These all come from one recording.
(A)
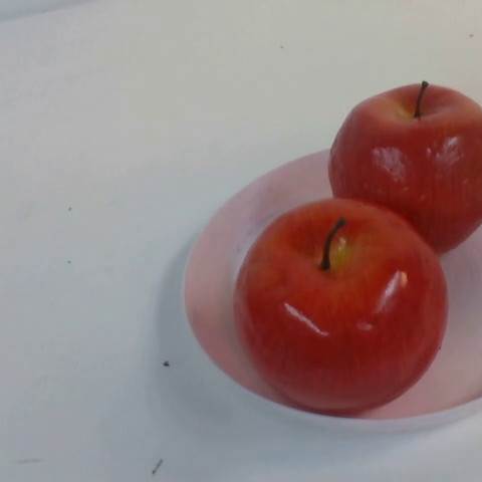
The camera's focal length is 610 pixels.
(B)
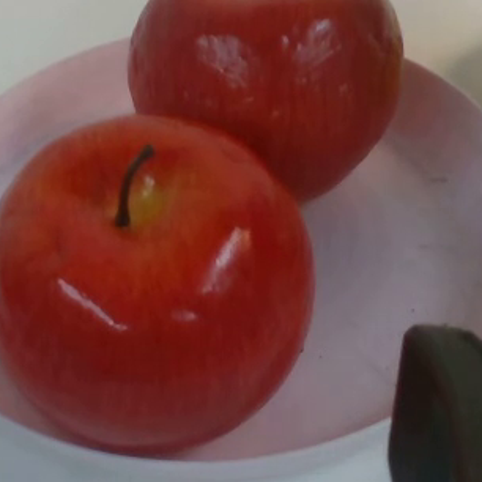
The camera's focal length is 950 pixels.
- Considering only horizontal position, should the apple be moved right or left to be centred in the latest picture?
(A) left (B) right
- (B)
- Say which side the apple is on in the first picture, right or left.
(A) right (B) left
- (A)
